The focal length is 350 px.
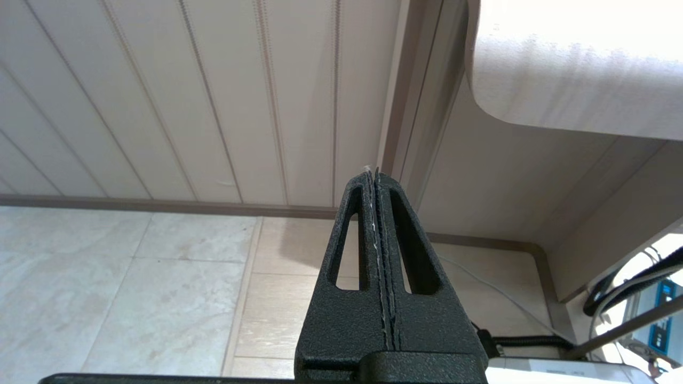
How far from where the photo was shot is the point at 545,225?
34.69 inches

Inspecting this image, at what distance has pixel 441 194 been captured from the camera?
82.0 cm

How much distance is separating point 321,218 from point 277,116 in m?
0.372

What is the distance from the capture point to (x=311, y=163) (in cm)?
85.0

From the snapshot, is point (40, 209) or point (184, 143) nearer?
point (184, 143)

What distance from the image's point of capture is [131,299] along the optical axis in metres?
0.880

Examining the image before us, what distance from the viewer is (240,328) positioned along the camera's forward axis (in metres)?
0.834

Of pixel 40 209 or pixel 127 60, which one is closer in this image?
pixel 127 60

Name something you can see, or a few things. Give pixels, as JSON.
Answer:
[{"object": "table", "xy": [560, 80]}]

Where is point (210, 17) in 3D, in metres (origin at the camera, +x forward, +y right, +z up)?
(0.577, -0.216, 0.298)

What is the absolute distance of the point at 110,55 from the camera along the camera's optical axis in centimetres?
65.2

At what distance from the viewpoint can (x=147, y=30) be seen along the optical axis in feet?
1.988

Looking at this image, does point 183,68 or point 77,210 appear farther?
point 77,210

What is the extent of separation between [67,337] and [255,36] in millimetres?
833

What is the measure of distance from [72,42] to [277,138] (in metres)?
0.410

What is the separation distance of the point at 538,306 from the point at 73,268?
3.963 ft

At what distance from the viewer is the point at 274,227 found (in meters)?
0.996

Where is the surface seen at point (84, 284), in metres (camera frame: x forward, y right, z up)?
(0.908, -0.673, -0.232)
